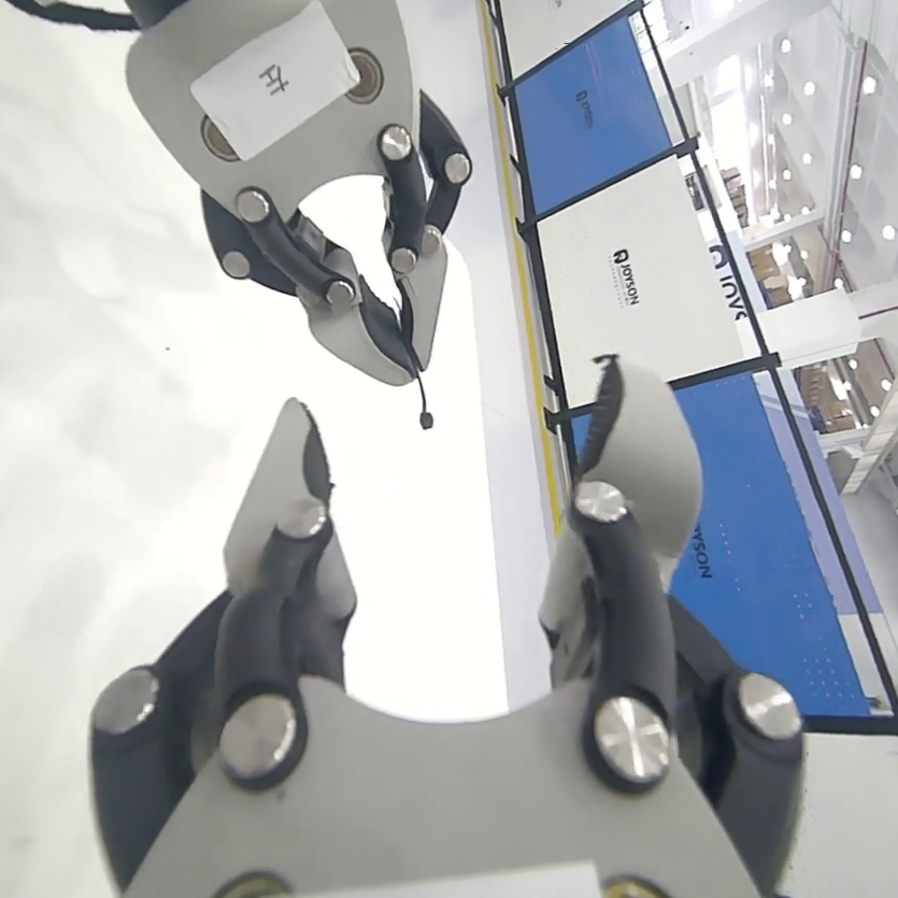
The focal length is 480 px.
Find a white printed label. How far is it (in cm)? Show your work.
Position in the image: (260, 94)
Edge pixels: (215, 124), (341, 38)
Size in the image = √((341 - 215)² + (124 - 38)²) = 153 px
Actual size ≈ 3.9 cm
Depth = focal length × actual size / size in the image = 480 × 3.9 / 153 = 12.2 cm
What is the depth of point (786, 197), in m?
4.937
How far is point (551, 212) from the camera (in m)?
2.603
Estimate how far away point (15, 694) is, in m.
0.193
